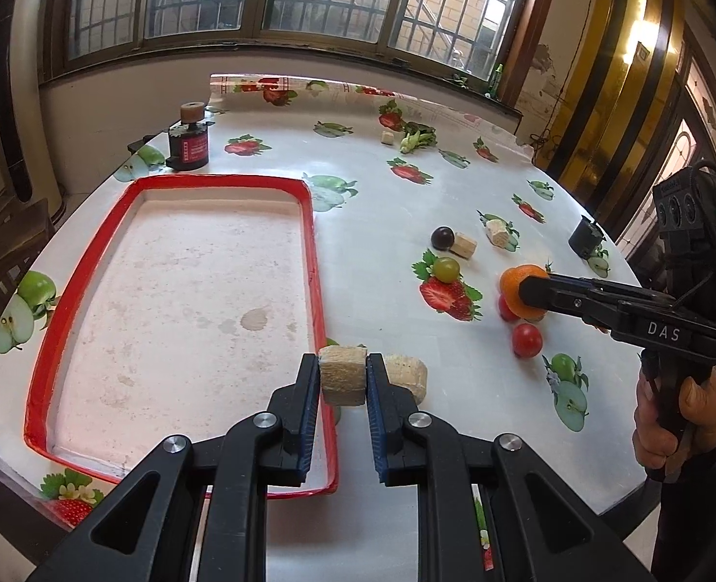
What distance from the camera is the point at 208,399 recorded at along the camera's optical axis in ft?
0.55

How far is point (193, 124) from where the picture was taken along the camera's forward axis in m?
0.31

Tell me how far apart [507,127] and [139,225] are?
1.66 m

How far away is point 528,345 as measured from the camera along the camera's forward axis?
243 millimetres

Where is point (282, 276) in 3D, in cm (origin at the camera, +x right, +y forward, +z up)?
(-6.5, 25.1, 1.2)

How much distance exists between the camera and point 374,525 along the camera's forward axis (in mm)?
140

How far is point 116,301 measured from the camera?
0.19 meters

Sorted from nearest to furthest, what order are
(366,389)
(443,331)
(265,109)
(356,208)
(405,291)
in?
(366,389)
(443,331)
(405,291)
(356,208)
(265,109)

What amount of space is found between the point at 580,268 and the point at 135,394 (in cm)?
61.7

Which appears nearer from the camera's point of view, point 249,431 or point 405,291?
point 249,431

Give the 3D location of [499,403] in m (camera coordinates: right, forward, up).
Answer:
(0.119, 0.218, -0.094)

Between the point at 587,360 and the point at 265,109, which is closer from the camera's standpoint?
the point at 587,360

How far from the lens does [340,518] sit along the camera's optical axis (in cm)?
14.0

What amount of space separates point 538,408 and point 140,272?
14.82 inches

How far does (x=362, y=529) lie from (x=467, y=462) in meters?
0.12

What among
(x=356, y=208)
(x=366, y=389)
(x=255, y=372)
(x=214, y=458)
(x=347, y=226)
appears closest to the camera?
(x=214, y=458)

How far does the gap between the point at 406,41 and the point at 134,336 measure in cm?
164.0

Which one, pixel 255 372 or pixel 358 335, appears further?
pixel 358 335

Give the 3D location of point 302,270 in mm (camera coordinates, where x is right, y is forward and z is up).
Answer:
(-49, 263, 19)

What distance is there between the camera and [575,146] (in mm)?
1111

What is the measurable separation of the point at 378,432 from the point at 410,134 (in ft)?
1.97

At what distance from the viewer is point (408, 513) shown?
0.15 meters

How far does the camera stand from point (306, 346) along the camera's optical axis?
0.702 feet
